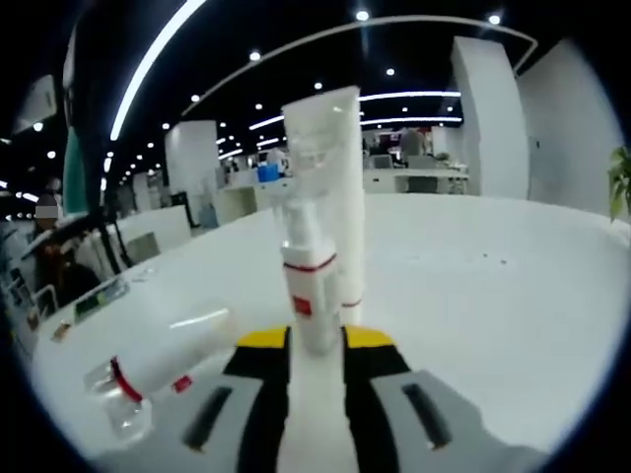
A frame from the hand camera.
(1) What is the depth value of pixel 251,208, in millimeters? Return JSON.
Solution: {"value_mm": 3722}
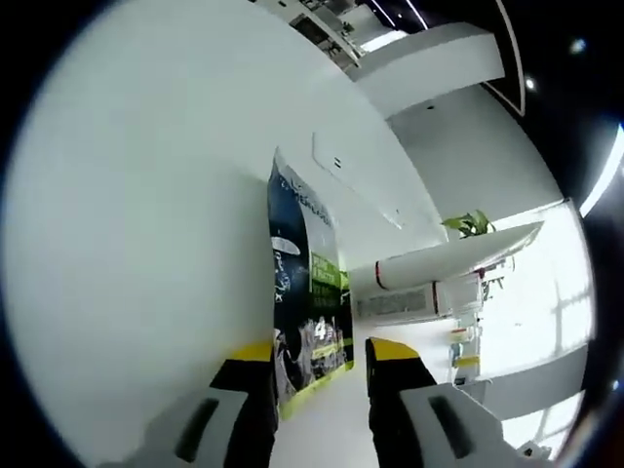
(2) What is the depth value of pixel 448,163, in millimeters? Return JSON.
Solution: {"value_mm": 2122}
